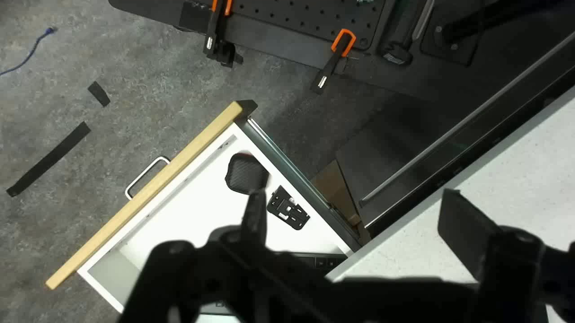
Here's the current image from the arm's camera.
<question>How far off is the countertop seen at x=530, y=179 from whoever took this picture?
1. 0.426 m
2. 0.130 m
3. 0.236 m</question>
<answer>1</answer>
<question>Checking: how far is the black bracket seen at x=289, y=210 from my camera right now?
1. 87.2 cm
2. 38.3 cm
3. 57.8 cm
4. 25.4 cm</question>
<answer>3</answer>
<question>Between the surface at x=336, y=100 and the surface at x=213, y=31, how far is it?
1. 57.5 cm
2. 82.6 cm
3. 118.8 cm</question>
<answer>2</answer>
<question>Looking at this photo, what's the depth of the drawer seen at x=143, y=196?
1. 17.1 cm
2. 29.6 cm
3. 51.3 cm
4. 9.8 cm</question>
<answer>3</answer>
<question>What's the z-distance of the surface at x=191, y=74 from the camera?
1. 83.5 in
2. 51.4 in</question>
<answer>2</answer>
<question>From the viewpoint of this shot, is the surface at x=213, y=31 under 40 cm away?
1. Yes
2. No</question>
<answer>2</answer>
